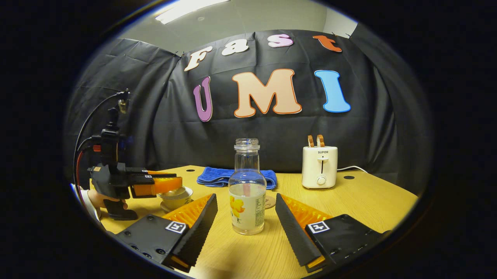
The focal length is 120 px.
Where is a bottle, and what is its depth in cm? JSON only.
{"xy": [247, 179], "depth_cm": 16.3}
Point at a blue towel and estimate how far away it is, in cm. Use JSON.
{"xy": [207, 179], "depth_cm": 46.9}
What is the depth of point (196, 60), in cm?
85.0
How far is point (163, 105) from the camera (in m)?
0.873
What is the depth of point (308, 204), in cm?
27.1
